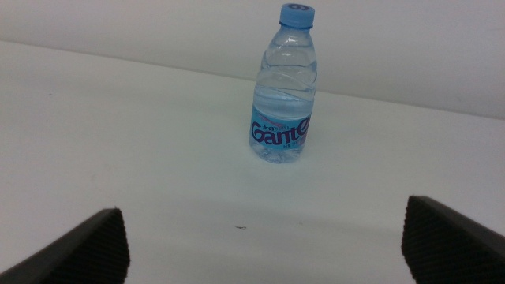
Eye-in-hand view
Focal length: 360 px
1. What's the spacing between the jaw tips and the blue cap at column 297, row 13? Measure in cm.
Roughly 23.6 cm
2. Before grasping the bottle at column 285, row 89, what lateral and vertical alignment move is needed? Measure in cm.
Right: 2.5 cm, up: 0.3 cm
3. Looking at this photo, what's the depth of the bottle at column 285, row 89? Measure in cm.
Roughly 34.2 cm
